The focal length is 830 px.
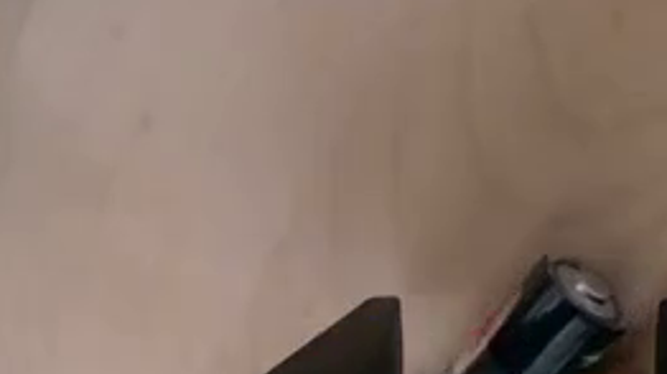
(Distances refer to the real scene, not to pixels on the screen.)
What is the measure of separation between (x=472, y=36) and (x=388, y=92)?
14 mm

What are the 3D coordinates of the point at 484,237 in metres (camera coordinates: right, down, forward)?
(0.021, 0.007, 0.110)

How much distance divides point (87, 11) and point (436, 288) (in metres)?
0.061

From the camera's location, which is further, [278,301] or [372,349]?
[278,301]

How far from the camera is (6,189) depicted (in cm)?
13.4

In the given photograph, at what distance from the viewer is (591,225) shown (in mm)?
105

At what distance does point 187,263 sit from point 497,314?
0.047 meters

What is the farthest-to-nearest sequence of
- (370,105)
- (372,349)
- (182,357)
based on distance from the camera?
1. (182,357)
2. (370,105)
3. (372,349)

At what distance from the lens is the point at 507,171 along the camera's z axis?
0.350 feet

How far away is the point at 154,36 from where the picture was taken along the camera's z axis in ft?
0.386

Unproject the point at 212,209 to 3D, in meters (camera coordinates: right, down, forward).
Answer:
(-0.017, 0.003, 0.123)

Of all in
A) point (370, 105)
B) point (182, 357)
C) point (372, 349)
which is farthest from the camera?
point (182, 357)

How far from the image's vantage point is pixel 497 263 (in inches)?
4.37

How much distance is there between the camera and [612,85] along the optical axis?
0.323 feet

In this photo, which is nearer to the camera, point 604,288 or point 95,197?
point 604,288

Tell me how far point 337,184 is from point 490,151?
0.022 meters

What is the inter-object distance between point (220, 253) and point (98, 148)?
23 millimetres

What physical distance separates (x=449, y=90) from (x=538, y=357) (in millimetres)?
36

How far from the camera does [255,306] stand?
4.96 inches

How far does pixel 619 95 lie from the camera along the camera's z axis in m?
0.099

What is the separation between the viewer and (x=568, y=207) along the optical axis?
10.5 centimetres

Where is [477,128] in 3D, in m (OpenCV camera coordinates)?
(0.019, -0.008, 0.106)
